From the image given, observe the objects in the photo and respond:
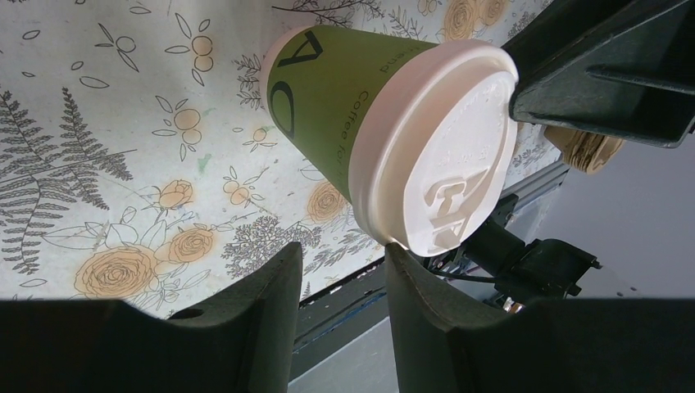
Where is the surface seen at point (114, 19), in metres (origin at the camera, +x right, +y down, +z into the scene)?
(-0.094, -0.073, 0.140)

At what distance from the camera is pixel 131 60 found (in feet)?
0.49

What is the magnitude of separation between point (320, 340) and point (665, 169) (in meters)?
0.61

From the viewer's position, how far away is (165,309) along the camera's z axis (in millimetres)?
234

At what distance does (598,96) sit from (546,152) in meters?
0.44

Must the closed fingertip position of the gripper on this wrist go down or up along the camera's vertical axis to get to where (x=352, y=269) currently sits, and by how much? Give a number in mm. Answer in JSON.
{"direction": "down", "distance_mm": 52}

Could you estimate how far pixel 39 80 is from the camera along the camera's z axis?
0.14 metres

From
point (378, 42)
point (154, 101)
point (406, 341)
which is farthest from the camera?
point (154, 101)

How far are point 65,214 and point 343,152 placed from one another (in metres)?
0.14

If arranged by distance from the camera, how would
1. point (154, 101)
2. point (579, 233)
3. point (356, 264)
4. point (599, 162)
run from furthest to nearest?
point (579, 233)
point (599, 162)
point (356, 264)
point (154, 101)

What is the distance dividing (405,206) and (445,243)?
4.1 cm

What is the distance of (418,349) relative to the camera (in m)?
0.08

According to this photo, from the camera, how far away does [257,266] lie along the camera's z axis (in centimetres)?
26.9

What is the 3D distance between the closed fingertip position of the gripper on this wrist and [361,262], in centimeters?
22.0

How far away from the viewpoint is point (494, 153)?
146mm

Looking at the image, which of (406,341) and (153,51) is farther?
(153,51)

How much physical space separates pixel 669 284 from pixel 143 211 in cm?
81.3

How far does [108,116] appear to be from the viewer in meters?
0.16

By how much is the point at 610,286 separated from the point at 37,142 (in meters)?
0.53

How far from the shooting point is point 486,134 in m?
0.14

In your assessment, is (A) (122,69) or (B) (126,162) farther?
(B) (126,162)

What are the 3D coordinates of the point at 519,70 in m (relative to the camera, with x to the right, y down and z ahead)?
(0.083, -0.063, 0.170)

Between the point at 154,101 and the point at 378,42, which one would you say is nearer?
the point at 378,42

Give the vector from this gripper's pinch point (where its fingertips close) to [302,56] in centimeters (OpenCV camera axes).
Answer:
(-2.0, -8.6, 1.6)

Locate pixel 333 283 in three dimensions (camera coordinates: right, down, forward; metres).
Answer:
(-0.015, 0.084, 0.353)

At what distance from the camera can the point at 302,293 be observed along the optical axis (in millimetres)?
327

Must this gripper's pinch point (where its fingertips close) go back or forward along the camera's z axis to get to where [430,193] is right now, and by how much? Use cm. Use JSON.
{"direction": "back", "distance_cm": 2.0}
